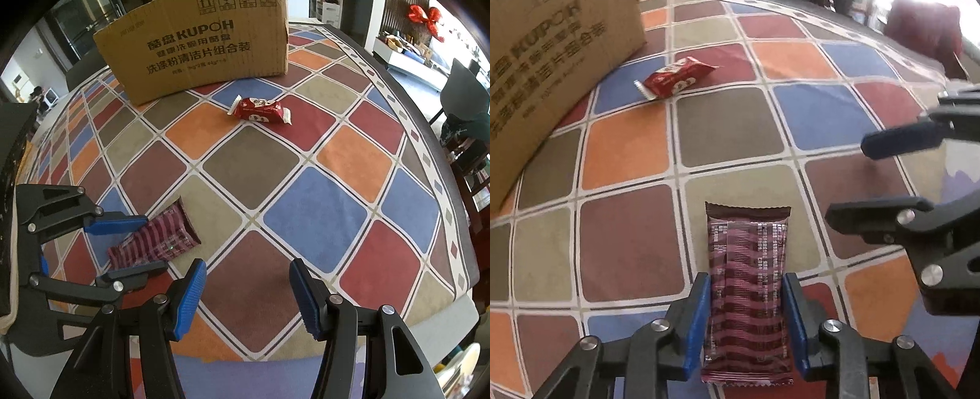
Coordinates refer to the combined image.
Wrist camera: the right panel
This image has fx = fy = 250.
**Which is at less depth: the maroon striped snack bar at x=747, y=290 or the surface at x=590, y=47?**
The maroon striped snack bar at x=747, y=290

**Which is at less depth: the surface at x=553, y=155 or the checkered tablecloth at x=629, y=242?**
The checkered tablecloth at x=629, y=242

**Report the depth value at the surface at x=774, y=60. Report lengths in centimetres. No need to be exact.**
20 cm

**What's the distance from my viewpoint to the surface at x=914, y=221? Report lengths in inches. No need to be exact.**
3 in

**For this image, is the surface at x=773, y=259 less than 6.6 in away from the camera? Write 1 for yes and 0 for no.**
1

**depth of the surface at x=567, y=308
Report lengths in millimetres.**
117 mm

